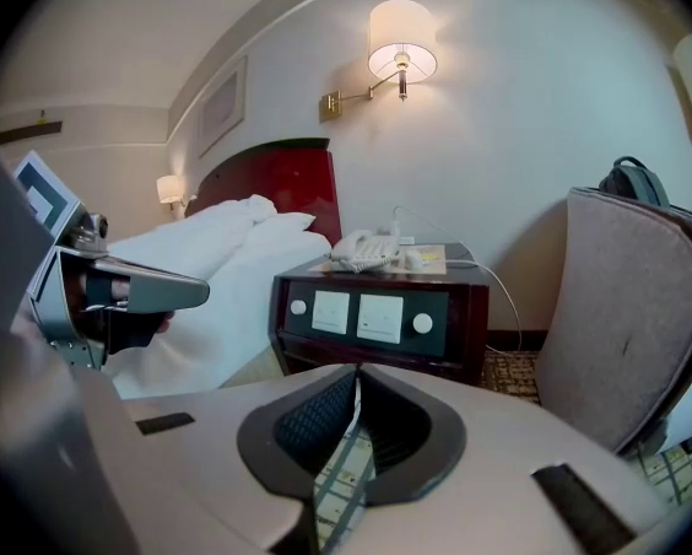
The point at 382,154 is how far from the camera? -> 66.5 cm
how far is the point at 485,365 from the point at 260,353 in real life -> 86.1 cm
What's the camera depth reading for the point at 497,183? -> 50.6 cm
Could you estimate how far the point at 485,365 is from the camera? -> 63.1 cm
